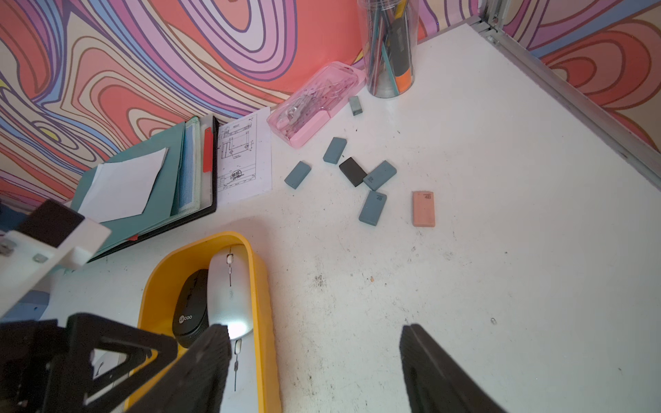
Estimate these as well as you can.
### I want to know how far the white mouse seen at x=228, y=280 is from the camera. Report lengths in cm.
Depth: 29.6 cm.

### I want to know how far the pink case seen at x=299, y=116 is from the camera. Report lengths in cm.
Depth: 45.9 cm.

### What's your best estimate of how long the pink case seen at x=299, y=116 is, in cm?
Approximately 20.3 cm.

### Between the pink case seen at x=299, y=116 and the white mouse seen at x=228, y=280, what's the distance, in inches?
~12.2 in

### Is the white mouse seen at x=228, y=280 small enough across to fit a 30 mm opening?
no

